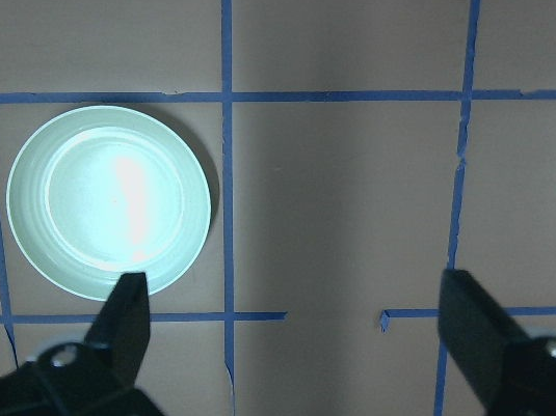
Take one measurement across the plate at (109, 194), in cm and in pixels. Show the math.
Real size ≈ 19.8 cm
Opposite edges: (9, 214), (208, 188)
Apparent size = √((208 − 9)² + (214 − 188)²) = 201 px
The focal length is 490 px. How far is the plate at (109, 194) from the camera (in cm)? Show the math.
Distance = focal length × real size / apparent size = 490 × 19.8 / 201 = 48.3 cm
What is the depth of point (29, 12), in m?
0.460
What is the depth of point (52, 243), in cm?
49.7
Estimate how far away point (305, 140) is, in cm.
49.2
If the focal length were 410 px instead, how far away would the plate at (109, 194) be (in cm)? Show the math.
Distance = focal length × real size / apparent size = 410 × 19.8 / 201 = 40.4 cm
